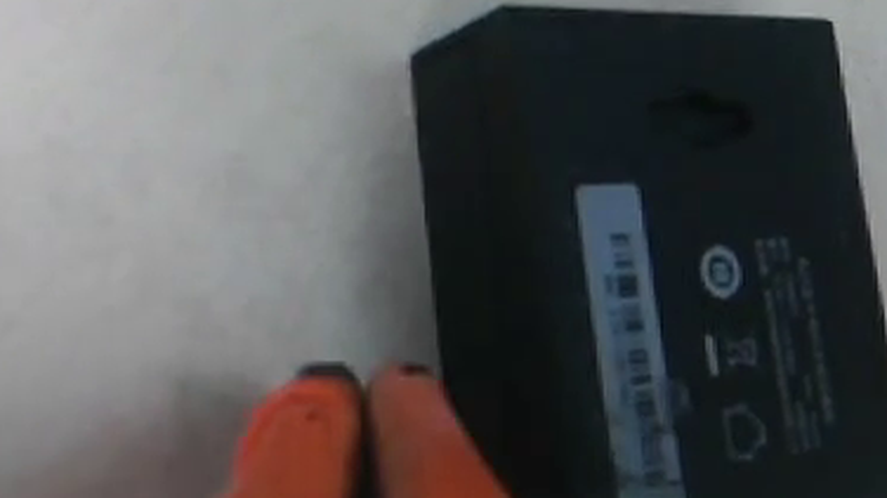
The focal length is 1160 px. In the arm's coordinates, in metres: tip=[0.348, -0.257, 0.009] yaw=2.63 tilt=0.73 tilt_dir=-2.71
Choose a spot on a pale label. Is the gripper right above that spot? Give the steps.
Pale label: pixel (635, 369)
Going straight down, the gripper lands at: (325, 443)
Offset right in the picture ≈ 0.023 m
Offset up in the picture ≈ 0.008 m
Picture right, in the arm's axes = (cos(yaw), sin(yaw)) = (cos(2.63), sin(2.63)) = (-0.872, 0.490)
Picture up, in the arm's axes = (-sin(yaw), cos(yaw)) = (-0.490, -0.872)
Move = offset right · picture right + offset up · picture up = 0.023 · (-0.872, 0.490) + 0.008 · (-0.490, -0.872) = (-0.024, 0.004) m
Target = tip + move = (0.348, -0.257) + (-0.024, 0.004) = (0.324, -0.253) m
Distance to move = √((-0.024)² + 0.004²) = 0.024 m
Lined up (within 0.02 m)? 0.024 ≥ 0.02, so no
